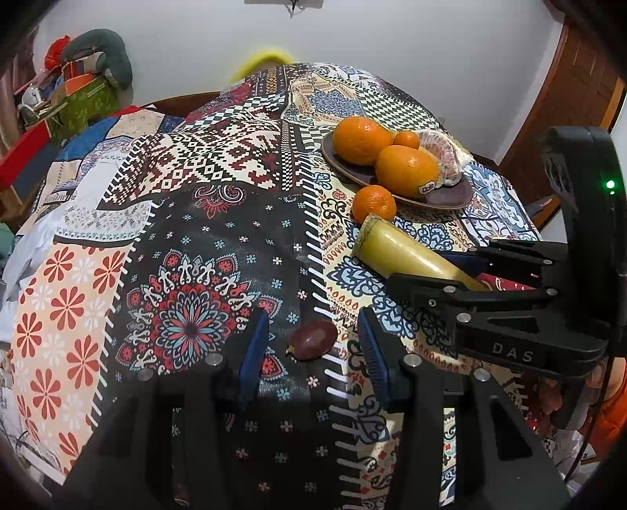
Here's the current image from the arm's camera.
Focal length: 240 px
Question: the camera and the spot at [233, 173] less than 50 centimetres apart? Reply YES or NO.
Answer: YES

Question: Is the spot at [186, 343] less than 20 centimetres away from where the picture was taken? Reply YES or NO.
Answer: YES

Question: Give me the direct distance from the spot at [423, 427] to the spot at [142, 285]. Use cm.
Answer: The actual distance between the spot at [423, 427] and the spot at [142, 285] is close to 16.1 centimetres.

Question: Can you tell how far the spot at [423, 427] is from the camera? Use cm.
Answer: In this image, the depth of the spot at [423, 427] is roughly 4.6 centimetres.

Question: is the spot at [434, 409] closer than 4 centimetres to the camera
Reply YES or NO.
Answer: NO

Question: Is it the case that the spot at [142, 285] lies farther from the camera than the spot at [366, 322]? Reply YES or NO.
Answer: YES

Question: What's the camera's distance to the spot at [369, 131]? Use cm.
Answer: The camera sees the spot at [369, 131] at a depth of 21.9 centimetres.

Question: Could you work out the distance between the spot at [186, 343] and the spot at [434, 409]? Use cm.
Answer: The vector from the spot at [186, 343] to the spot at [434, 409] has a length of 12.1 centimetres.

